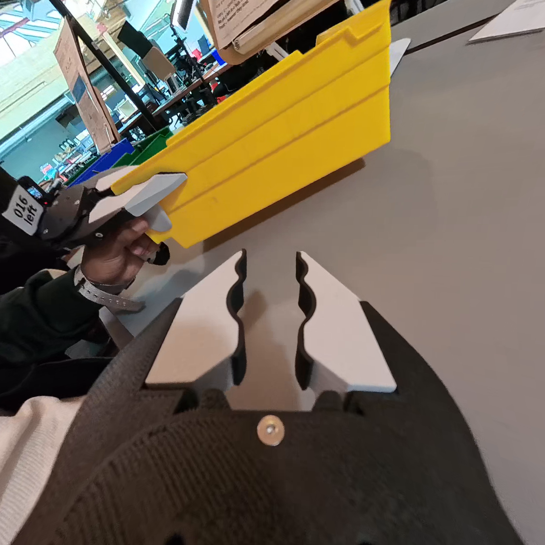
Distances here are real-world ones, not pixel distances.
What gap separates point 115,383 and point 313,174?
0.781 ft

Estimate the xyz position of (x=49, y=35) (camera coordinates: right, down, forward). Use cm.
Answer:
(-433.7, -461.8, 444.7)

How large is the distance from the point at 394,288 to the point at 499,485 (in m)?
0.108

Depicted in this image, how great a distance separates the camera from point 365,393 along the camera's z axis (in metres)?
0.062

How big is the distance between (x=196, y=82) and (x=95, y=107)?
4.657 ft

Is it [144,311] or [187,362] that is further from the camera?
[144,311]

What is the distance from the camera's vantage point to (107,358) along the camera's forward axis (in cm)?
38.3

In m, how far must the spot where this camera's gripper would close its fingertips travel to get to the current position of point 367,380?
0.103

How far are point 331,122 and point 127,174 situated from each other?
199mm

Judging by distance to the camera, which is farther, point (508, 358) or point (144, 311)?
point (144, 311)

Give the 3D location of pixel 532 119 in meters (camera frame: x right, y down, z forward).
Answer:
(0.221, -0.130, 0.194)

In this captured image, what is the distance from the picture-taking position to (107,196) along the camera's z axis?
0.238 m

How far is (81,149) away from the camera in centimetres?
492.3

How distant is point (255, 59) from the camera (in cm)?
176.5

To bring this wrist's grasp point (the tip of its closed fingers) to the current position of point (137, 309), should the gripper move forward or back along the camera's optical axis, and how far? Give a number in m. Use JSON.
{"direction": "forward", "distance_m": 0.180}

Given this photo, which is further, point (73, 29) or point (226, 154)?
point (73, 29)

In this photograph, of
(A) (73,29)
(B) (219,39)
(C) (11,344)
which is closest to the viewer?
(C) (11,344)

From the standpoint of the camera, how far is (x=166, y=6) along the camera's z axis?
485.5cm

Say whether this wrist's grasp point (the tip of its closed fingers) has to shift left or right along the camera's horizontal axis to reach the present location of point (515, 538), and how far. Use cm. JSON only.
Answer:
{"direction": "right", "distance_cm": 4.3}

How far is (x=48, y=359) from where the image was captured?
33.9 cm

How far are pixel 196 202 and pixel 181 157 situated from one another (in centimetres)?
4.6

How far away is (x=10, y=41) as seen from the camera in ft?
13.861

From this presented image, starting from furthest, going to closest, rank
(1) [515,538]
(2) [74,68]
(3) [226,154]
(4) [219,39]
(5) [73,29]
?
(2) [74,68] → (5) [73,29] → (4) [219,39] → (3) [226,154] → (1) [515,538]

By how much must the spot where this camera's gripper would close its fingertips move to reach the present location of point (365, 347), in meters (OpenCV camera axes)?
(0.030, 0.038, -0.079)

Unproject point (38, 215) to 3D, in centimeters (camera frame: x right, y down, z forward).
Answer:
(-24.1, -5.9, 23.6)

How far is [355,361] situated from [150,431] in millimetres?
56

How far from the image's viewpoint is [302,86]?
0.187 m
